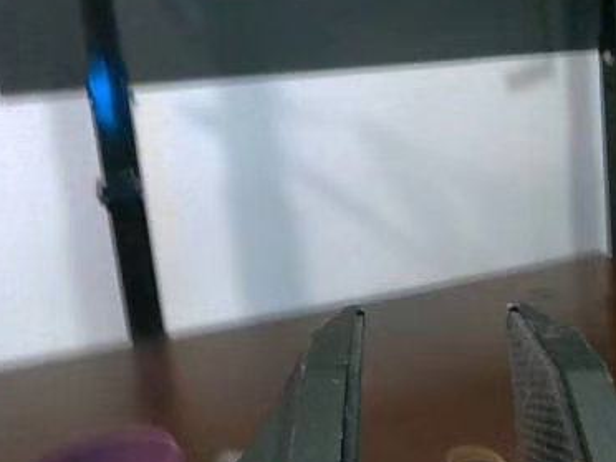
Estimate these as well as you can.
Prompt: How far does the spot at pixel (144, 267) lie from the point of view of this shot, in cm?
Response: 89.3 centimeters

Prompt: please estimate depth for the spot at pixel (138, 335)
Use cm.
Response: 89.7 centimeters

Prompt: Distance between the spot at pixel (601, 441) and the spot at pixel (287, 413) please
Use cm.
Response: 3.6 centimeters

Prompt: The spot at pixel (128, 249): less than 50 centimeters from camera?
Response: no

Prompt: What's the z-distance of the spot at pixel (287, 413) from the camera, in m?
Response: 0.079 meters

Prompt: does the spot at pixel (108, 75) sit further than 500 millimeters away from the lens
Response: yes

